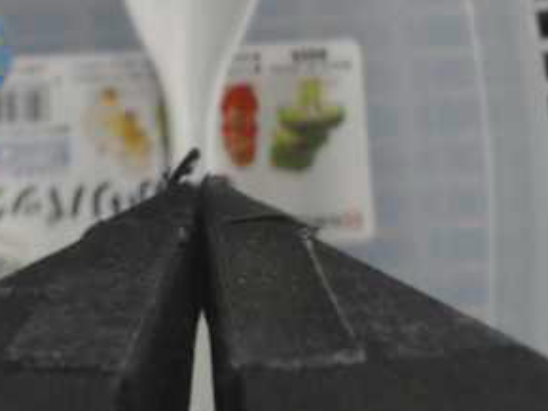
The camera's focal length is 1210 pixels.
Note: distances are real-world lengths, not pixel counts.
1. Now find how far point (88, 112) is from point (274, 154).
5.0 centimeters.
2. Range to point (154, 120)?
31.8 centimeters.
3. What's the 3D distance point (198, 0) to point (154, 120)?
3.4 centimeters.
